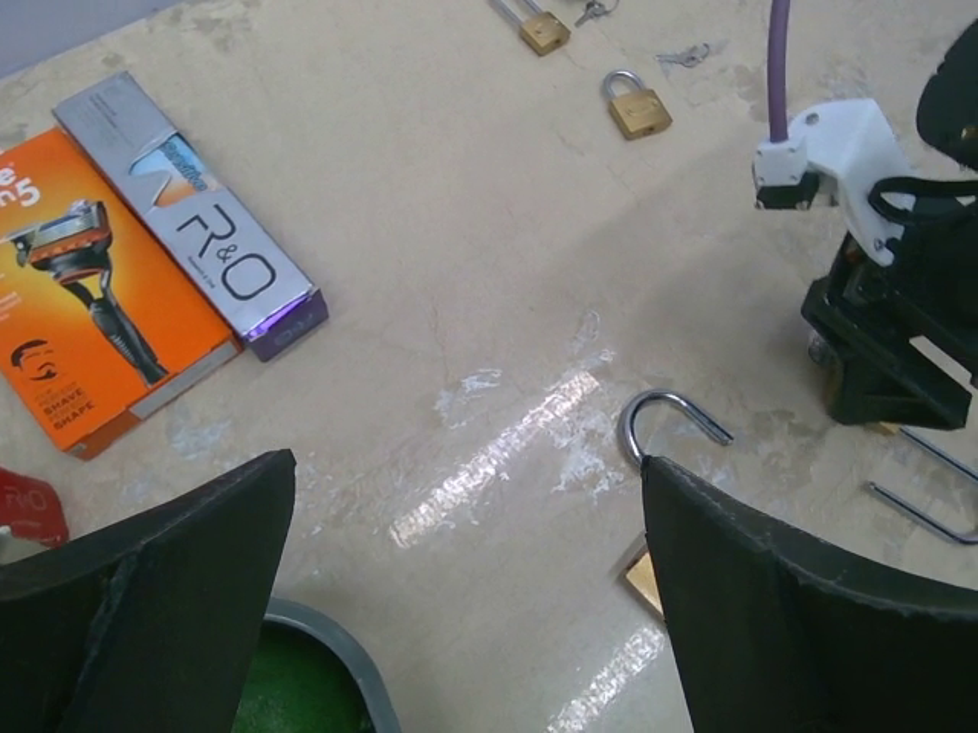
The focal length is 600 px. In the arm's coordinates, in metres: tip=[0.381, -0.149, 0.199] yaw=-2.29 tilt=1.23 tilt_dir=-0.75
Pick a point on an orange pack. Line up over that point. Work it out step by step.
Orange pack: at (110, 332)
Going straight down, the gripper lands at: (452, 548)
Gap right in the picture ≈ -0.184 m
Gap up in the picture ≈ 0.105 m
Picture right, in the arm's axes = (cos(yaw), sin(yaw)) = (cos(-2.29), sin(-2.29)) = (-0.659, -0.752)
Picture up, in the arm's axes = (-sin(yaw), cos(yaw)) = (0.752, -0.659)
Move = gap right * picture right + gap up * picture up = -0.184 * (-0.659, -0.752) + 0.105 * (0.752, -0.659) = (0.200, 0.069) m
New position = tip + move = (0.381, -0.149) + (0.200, 0.069) = (0.581, -0.080) m
Length of the move = sqrt(0.200^2 + 0.069^2) = 0.212 m
Lined up to begin with (within 0.02 m)? 0.212 >= 0.02, so no
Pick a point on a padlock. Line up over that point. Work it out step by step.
Padlock: at (639, 113)
Going straight down, the gripper lands at: (452, 548)
Gap right in the picture ≈ 0.127 m
Gap up in the picture ≈ 0.300 m
Picture right, in the arm's axes = (cos(yaw), sin(yaw)) = (cos(-2.29), sin(-2.29)) = (-0.659, -0.752)
Picture up, in the arm's axes = (-sin(yaw), cos(yaw)) = (0.752, -0.659)
Move = gap right * picture right + gap up * picture up = 0.127 * (-0.659, -0.752) + 0.300 * (0.752, -0.659) = (0.142, -0.293) m
New position = tip + move = (0.381, -0.149) + (0.142, -0.293) = (0.523, -0.442) m
Length of the move = sqrt(0.142^2 + (-0.293)^2) = 0.326 m
Lined up to begin with (within 0.02 m)? 0.326 >= 0.02, so no
